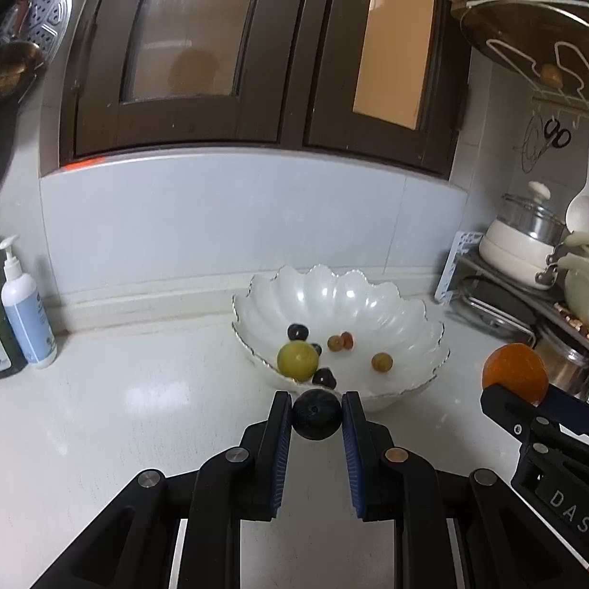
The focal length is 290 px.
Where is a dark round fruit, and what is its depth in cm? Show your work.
Pixel: (317, 419)
Edge pixels: (316, 388), (316, 441)
Size in pixels = 441 - 388 = 53 px
Actual size ≈ 2.2 cm
Distance from the camera = focal length · actual size / size in pixels = 290 · 2.2 / 53 = 12.0 cm
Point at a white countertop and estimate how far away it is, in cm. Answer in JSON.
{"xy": [103, 421], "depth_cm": 25.3}
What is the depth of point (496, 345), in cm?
50.4
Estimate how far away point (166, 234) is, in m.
0.367
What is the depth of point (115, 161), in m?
0.277
